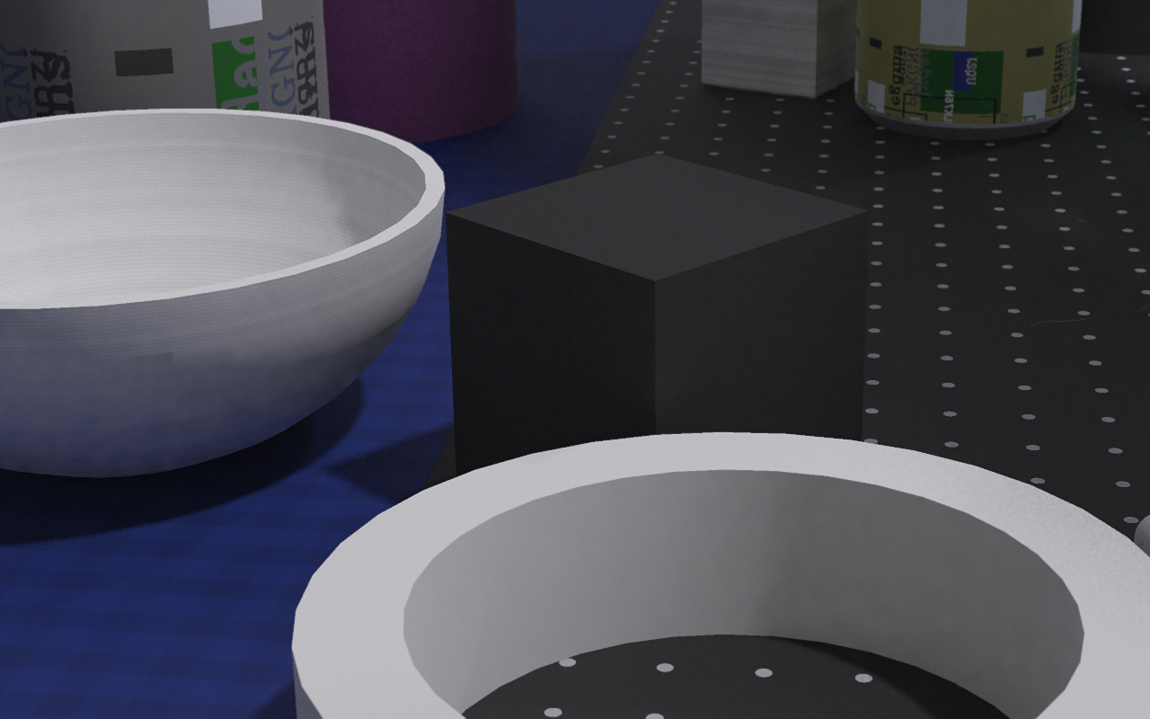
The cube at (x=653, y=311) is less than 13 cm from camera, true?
no
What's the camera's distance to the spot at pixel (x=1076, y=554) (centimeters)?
roughly 25.6 cm
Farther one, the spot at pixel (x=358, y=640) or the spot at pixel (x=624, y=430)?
the spot at pixel (x=624, y=430)
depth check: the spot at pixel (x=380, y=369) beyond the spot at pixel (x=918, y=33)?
no
